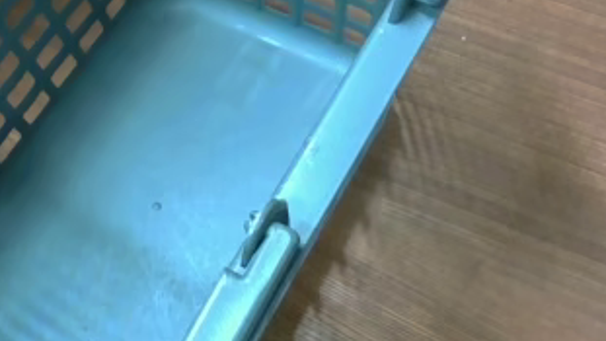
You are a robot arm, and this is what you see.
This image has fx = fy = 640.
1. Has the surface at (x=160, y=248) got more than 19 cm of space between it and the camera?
yes
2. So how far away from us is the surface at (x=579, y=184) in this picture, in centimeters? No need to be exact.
49 cm
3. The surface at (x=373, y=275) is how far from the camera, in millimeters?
461 mm
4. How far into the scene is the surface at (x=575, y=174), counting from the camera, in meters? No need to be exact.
0.49 m
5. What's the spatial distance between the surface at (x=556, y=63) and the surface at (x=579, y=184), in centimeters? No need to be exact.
11 cm
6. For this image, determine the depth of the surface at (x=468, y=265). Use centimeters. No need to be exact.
46 cm
